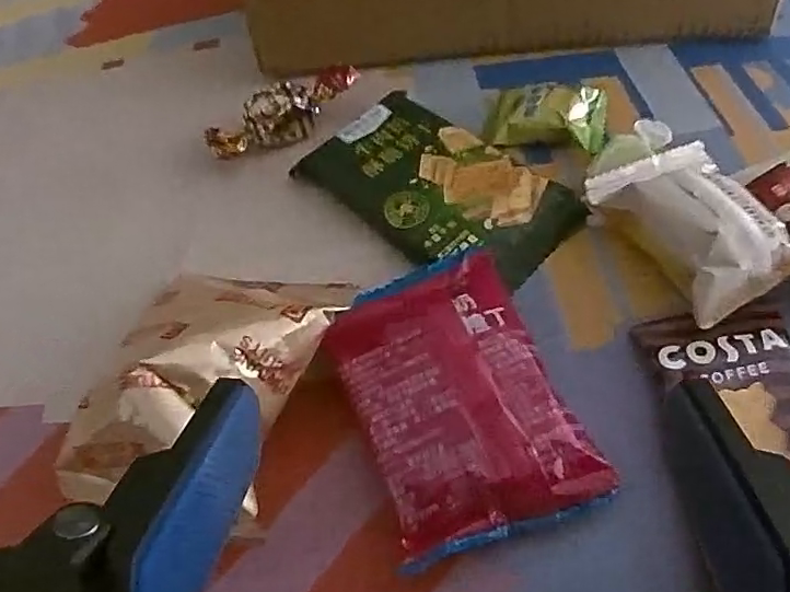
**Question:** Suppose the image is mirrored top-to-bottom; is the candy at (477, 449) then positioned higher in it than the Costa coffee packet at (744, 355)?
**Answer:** Yes

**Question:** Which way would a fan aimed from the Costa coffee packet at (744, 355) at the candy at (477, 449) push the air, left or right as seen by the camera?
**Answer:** Left

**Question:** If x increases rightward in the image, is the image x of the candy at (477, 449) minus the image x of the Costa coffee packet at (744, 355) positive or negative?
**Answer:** Negative

